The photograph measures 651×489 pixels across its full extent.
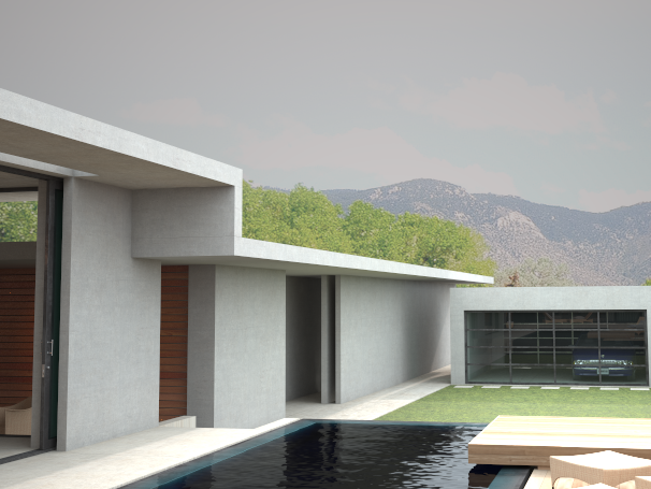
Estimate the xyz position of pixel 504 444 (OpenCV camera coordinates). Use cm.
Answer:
(187, 209, 990)

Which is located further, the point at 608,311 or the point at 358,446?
the point at 608,311

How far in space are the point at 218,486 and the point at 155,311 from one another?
4.84 metres

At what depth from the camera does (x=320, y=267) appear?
56.4 ft

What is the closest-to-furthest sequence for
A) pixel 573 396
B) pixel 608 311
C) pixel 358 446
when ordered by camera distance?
pixel 358 446, pixel 573 396, pixel 608 311

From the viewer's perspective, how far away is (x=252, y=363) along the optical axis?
17.1 meters

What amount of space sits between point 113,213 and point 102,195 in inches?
13.5

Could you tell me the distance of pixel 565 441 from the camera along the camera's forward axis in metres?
10.0

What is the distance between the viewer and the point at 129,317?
13.0m

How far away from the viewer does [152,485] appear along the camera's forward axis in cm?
938

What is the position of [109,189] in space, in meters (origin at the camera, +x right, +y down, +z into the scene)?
(-2.80, -0.72, 12.54)

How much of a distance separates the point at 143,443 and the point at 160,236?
8.86 feet

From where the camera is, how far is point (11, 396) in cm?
1704

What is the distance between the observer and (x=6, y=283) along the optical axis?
677 inches

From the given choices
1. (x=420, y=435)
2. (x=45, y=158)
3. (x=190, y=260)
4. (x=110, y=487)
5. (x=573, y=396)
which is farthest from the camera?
(x=573, y=396)

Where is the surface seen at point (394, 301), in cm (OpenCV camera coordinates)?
(201, 164, 2742)

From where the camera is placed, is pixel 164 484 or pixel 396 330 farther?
pixel 396 330

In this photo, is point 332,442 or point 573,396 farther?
point 573,396

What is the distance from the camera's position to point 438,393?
24.6 meters

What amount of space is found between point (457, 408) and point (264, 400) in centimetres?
526

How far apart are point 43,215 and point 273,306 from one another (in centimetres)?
692

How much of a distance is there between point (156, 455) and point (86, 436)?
1.28m

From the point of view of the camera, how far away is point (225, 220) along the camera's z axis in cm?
1266
